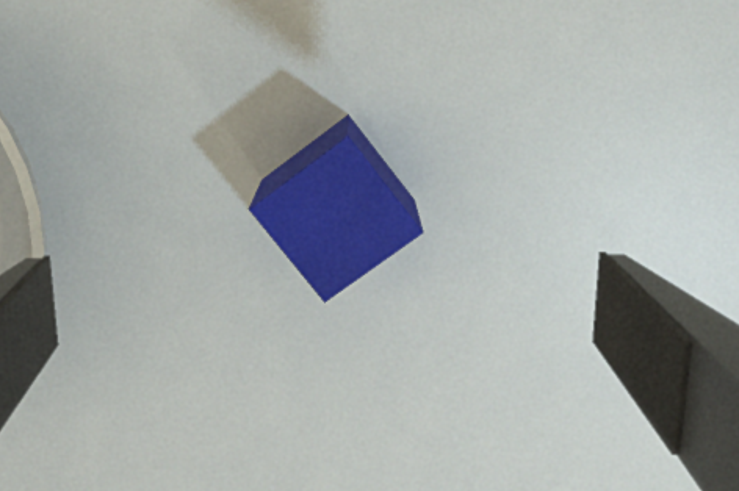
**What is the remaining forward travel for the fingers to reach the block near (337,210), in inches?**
In the pointing direction, the distance still to close between the jaws and the block near (337,210) is 2.5 in.

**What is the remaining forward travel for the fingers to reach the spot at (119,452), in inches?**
In the pointing direction, the distance still to close between the jaws and the spot at (119,452) is 3.7 in.

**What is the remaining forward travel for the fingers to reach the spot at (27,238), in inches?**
In the pointing direction, the distance still to close between the jaws and the spot at (27,238) is 3.1 in.

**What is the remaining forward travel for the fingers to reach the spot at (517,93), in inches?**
In the pointing direction, the distance still to close between the jaws and the spot at (517,93) is 3.7 in.

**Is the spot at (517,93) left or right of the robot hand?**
With the gripper as reference, the spot at (517,93) sits to the right.

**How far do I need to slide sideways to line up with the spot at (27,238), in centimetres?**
The side offset from the fingertips to the spot at (27,238) works out to 8.0 cm left.

